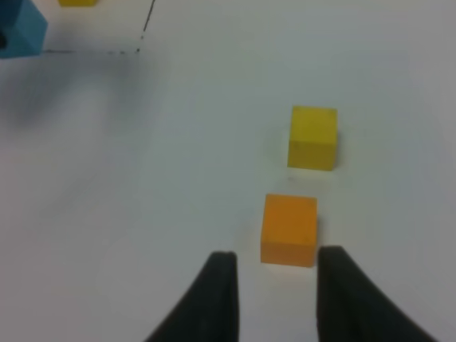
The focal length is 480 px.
[request] Nearer to the end effector: the orange cube at (288, 229) or the blue cube at (17, 25)?
[reply] orange cube
[request] After going 130mm forward, am I still short of the yellow cube at (312, 136)?
[reply] Yes.
[request] Would the gripper have to move left or right to meet the yellow cube at (312, 136)?
[reply] right
